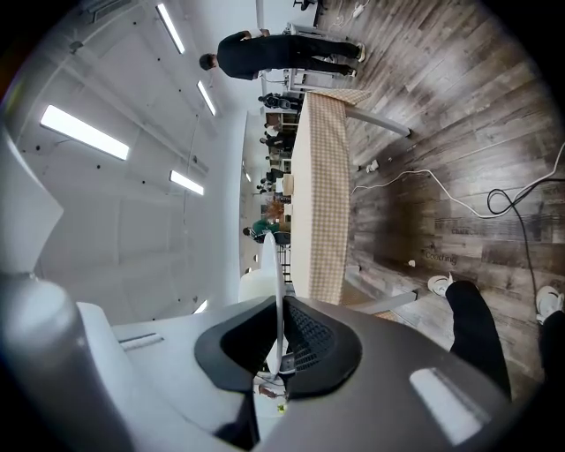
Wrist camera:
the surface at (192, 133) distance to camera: 3.0 m.
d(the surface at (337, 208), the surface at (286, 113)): 5.9 m.
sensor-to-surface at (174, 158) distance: 2.6 m.
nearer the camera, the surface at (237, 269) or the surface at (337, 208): The surface at (337, 208).
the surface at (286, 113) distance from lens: 4.3 m.
